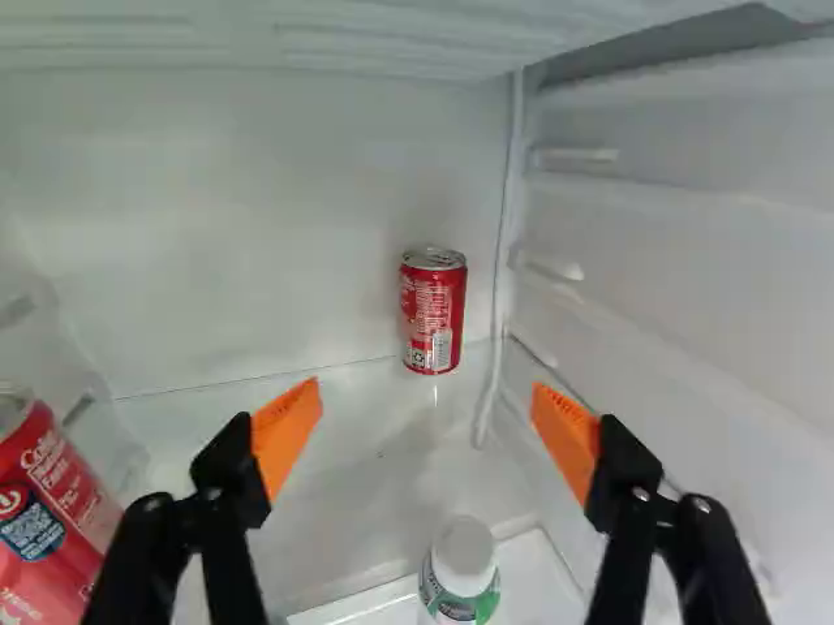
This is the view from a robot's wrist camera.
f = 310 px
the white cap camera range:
185 millimetres.
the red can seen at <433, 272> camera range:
240 millimetres.
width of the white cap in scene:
38 millimetres.
